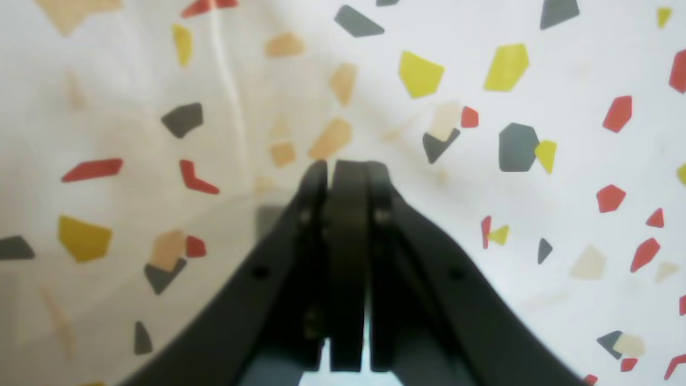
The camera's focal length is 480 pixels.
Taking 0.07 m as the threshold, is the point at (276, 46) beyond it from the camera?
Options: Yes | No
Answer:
Yes
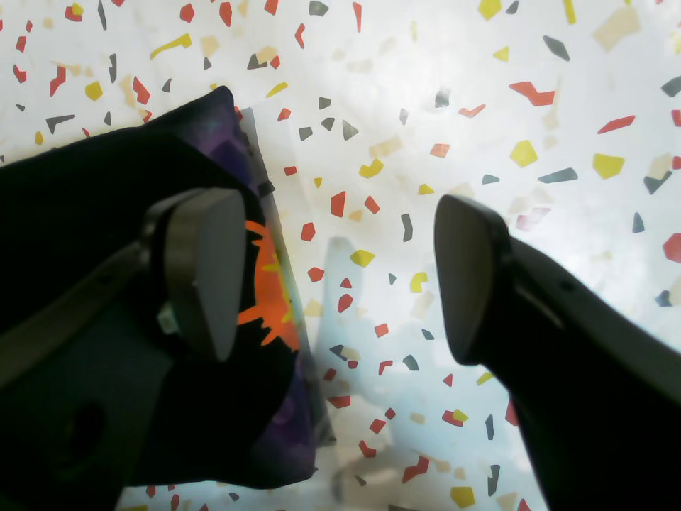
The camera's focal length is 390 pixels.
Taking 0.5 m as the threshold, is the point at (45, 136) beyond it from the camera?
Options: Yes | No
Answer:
No
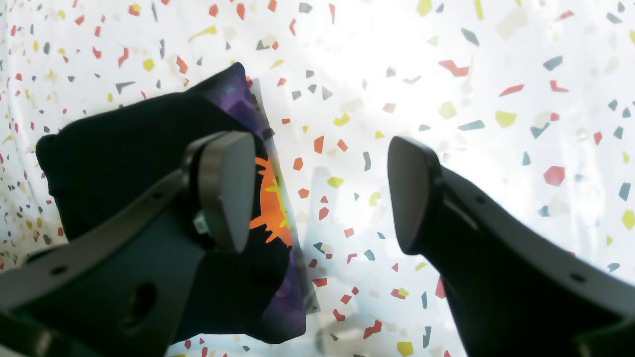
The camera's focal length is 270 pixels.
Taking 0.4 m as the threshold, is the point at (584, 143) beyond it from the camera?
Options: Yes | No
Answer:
No
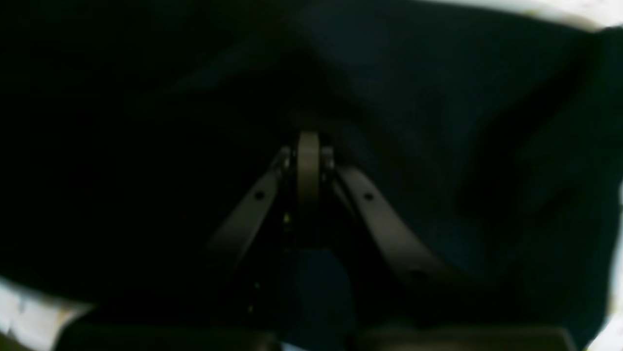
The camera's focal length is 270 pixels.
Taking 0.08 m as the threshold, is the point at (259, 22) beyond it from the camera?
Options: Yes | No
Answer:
Yes
